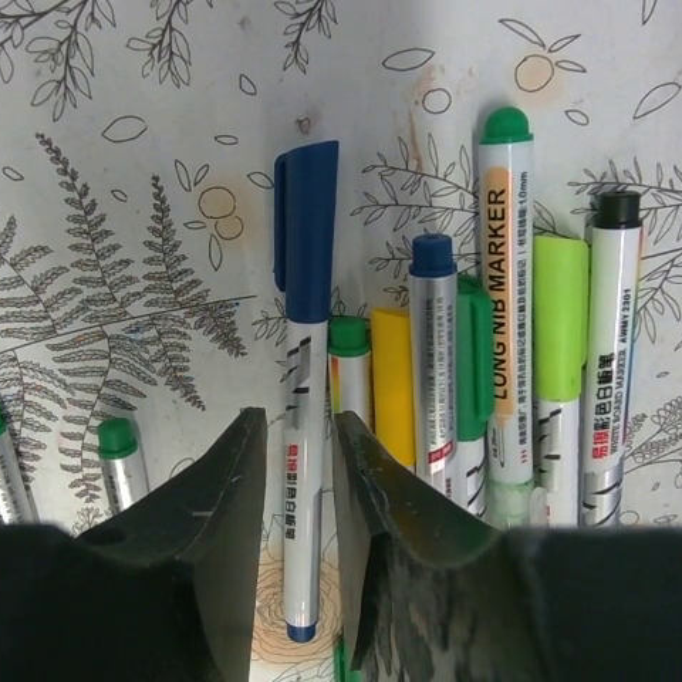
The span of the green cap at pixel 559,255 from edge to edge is 12 mm.
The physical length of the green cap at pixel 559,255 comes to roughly 40 mm.
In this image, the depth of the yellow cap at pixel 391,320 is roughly 149 mm.
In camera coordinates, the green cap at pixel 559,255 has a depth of 141 mm.
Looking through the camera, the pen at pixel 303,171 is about 130 mm away.
